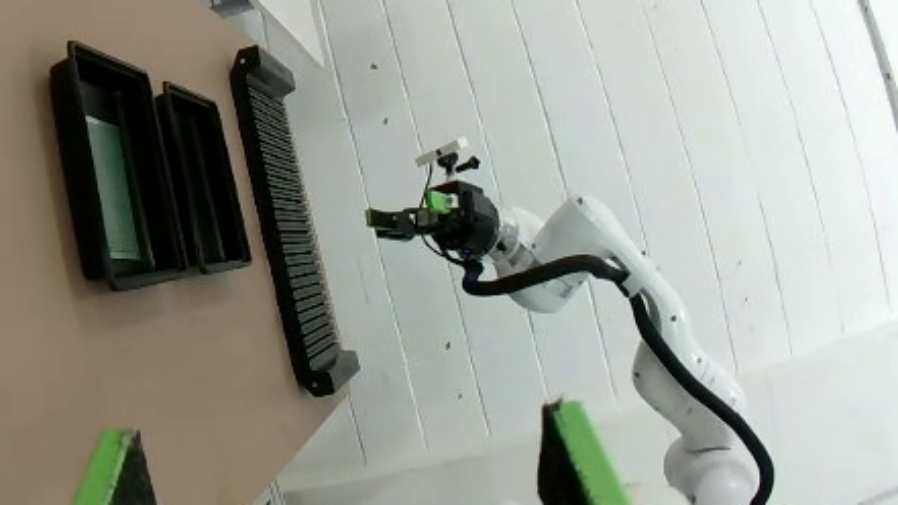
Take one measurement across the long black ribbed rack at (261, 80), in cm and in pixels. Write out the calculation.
Real size ≈ 46.8 cm
Opposite edges: (252, 47), (331, 392)
Apparent size = √((331 - 252)² + (392 - 47)²) = 354 px
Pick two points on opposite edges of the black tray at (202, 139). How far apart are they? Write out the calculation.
Real size ≈ 18.9 cm
Opposite edges: (185, 90), (222, 270)
Apparent size = √((222 - 185)² + (270 - 90)²) = 184 px
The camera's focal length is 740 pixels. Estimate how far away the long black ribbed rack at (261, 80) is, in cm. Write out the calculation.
Depth = focal length · real size / apparent size = 740 · 46.8 / 354 = 97.8 cm
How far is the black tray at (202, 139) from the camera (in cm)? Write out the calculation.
Depth = focal length · real size / apparent size = 740 · 18.9 / 184 = 76.0 cm
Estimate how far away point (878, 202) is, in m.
1.832
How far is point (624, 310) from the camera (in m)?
1.977
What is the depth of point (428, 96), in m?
2.136
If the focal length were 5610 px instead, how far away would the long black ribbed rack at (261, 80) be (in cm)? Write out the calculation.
Depth = focal length · real size / apparent size = 5610 · 46.8 / 354 = 741.7 cm
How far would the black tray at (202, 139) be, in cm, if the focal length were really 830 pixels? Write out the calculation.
Depth = focal length · real size / apparent size = 830 · 18.9 / 184 = 85.3 cm
